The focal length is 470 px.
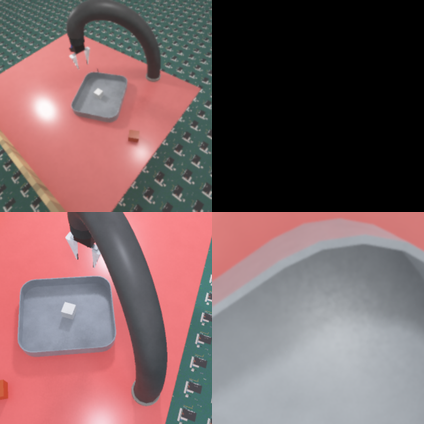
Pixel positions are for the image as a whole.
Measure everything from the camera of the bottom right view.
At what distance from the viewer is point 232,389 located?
0.783 feet

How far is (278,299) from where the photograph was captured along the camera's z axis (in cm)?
22.7

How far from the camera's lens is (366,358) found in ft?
0.801

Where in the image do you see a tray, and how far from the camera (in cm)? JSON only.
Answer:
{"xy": [287, 405], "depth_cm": 24.6}

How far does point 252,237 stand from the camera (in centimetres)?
21.9
